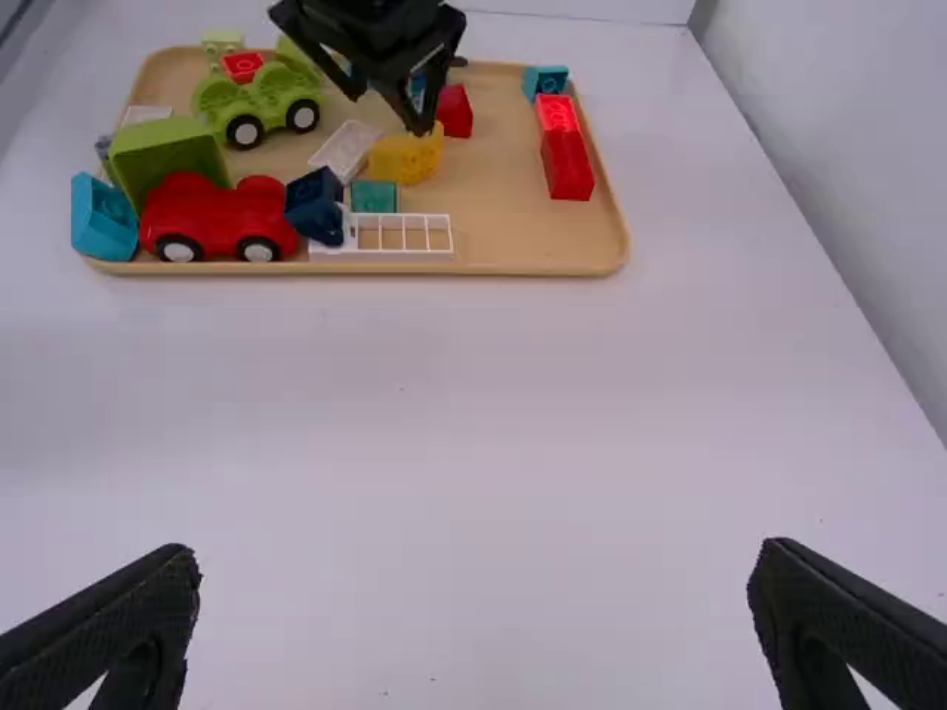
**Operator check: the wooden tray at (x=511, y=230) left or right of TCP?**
Should be right.

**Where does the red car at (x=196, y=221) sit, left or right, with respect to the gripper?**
Easy: left.

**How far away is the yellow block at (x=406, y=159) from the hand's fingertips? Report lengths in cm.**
I estimate 38.8 cm.

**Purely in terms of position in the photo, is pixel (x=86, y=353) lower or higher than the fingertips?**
In the photo, pixel (x=86, y=353) appears higher than the fingertips.

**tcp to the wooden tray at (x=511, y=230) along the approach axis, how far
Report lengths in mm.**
365 mm more.

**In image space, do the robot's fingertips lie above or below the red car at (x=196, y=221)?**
The robot's fingertips appear below the red car at (x=196, y=221) in the photo.

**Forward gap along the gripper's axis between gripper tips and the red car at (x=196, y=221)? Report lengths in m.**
0.290 m.

